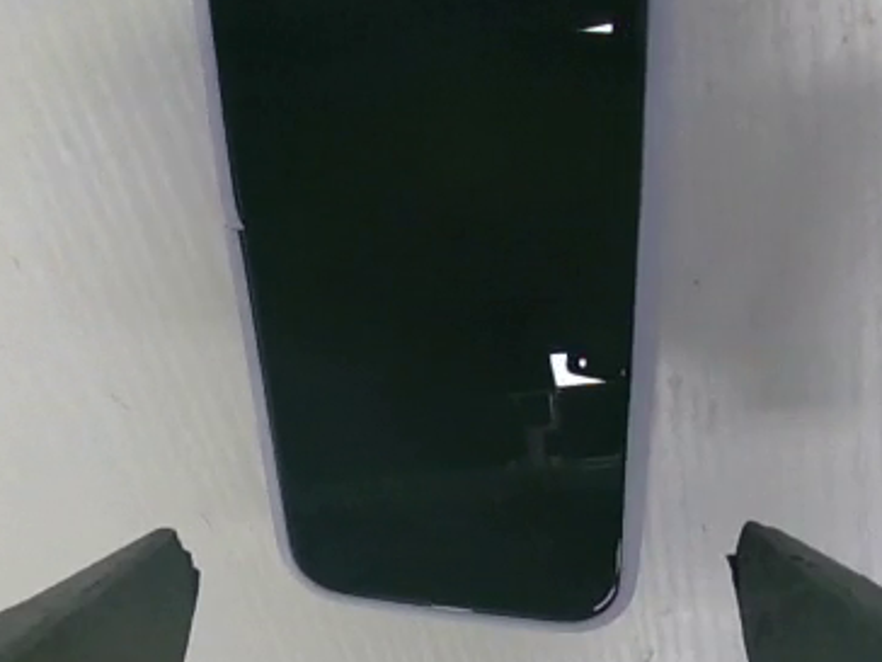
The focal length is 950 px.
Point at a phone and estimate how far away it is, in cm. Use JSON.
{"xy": [430, 3], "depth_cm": 14.4}
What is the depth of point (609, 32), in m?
0.14
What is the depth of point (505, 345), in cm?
16.9
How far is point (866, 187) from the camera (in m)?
0.15
